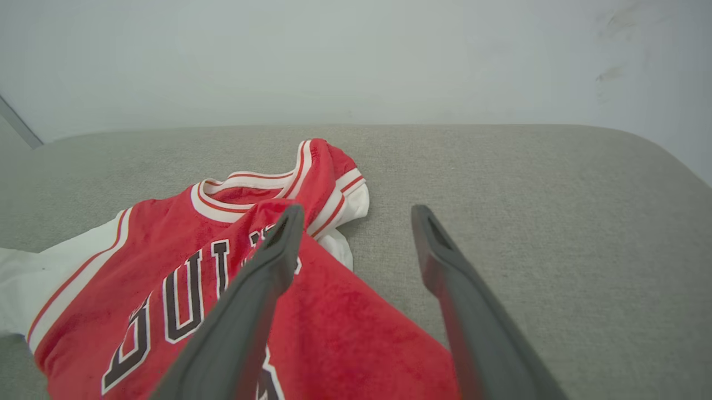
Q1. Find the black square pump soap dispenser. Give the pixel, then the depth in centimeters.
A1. The camera can't see the black square pump soap dispenser from here.

Q2. Please tell me the depth of the garment at x=183, y=245 as seen from the camera.
A2. Estimated at 23.6 cm.

Q3. Find the distance between the surface at x=253, y=28 and the surface at x=576, y=321.
A3. Close to 61.0 cm.

Q4. The surface at x=637, y=383 is how far from the camera?
A4. The camera is 15.1 cm from the surface at x=637, y=383.

